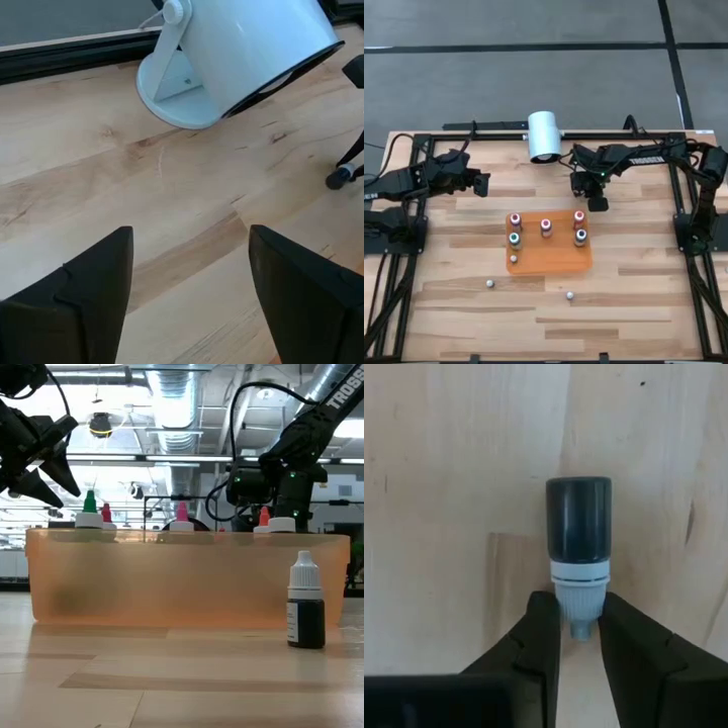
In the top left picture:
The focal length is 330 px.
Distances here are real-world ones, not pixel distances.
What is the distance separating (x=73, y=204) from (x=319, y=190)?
0.268m

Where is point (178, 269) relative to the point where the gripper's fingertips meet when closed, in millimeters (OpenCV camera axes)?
(-7, 51, 159)

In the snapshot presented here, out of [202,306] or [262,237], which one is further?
[202,306]

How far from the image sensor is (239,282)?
0.932ft

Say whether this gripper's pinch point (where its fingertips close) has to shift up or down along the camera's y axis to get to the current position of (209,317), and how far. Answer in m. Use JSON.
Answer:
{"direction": "down", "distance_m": 0.087}

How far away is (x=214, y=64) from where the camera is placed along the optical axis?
25.3 cm

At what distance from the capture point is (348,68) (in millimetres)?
343

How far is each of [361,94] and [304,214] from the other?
0.886ft

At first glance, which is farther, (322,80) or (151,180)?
(322,80)

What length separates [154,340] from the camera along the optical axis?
23.6cm

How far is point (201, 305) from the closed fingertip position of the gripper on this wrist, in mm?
171

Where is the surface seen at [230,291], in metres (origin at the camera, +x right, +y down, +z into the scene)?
(0.041, 0.092, 0.277)

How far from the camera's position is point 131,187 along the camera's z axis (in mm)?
287

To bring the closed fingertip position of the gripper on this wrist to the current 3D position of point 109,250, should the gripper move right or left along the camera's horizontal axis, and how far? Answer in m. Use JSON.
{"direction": "left", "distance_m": 0.023}

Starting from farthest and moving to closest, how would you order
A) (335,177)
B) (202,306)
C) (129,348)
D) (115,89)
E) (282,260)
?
1. (335,177)
2. (115,89)
3. (202,306)
4. (129,348)
5. (282,260)

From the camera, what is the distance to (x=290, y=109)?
0.424 m

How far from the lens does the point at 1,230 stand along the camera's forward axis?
0.755 ft

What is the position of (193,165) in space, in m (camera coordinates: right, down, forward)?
(0.011, -0.016, 0.325)

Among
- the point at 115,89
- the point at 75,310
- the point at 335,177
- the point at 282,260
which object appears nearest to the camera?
the point at 75,310

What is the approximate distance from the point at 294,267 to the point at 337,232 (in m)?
0.313

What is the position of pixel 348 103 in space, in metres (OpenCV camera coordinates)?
(0.237, -0.112, 0.481)

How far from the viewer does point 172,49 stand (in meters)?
0.268

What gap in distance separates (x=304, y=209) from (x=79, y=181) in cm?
23.2

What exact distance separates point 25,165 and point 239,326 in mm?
217

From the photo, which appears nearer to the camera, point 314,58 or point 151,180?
point 314,58

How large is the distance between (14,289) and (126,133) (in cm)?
16.6

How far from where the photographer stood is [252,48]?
232 millimetres
